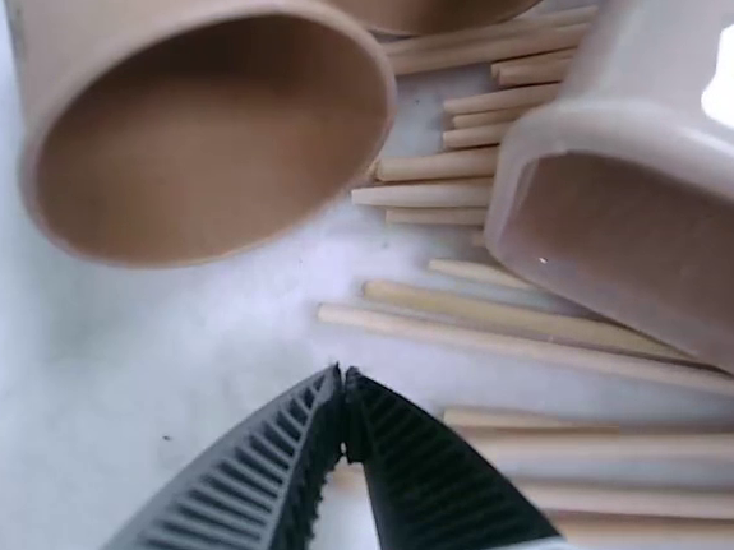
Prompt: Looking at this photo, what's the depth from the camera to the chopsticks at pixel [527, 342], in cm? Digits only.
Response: 16

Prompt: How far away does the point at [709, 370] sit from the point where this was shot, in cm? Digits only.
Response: 15

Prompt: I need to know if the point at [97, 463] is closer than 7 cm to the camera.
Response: nope

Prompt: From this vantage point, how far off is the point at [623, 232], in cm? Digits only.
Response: 15

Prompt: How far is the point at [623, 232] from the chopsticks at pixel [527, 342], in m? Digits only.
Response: 0.04

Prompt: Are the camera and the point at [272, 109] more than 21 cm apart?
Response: nope

